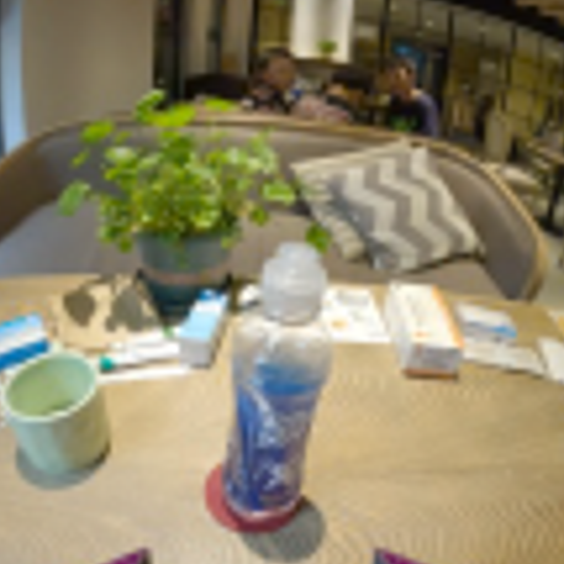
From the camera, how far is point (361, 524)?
Roughly 0.365m.

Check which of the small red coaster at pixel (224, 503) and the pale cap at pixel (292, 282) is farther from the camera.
The small red coaster.

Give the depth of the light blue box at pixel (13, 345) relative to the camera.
Roughly 0.513m.

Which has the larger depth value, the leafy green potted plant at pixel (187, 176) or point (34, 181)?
Point (34, 181).

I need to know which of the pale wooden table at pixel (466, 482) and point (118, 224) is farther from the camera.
Point (118, 224).

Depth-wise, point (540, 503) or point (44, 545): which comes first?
Point (44, 545).

